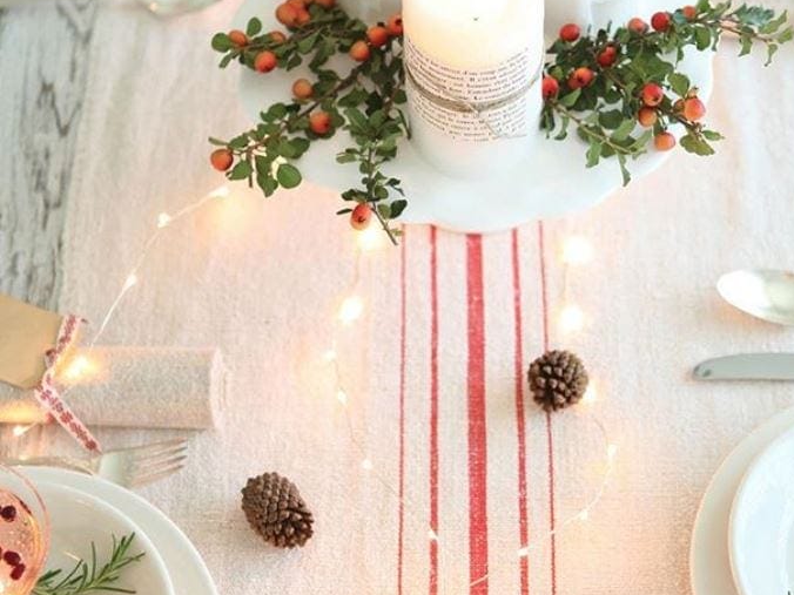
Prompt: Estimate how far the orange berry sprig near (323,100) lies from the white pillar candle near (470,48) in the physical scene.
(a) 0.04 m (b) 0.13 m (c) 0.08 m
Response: (b)

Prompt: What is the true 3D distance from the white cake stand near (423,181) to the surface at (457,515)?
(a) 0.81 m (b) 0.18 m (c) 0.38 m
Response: (b)

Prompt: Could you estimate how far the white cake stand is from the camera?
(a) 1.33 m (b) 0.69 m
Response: (a)

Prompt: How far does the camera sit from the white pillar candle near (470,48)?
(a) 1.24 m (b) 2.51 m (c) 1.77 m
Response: (a)

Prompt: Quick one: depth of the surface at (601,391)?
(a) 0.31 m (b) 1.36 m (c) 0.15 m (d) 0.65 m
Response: (b)

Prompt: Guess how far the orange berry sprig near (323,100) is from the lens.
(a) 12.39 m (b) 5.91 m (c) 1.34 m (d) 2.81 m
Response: (c)

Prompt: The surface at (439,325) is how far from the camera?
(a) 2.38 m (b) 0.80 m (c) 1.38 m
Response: (c)

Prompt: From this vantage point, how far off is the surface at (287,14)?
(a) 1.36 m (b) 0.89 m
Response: (a)

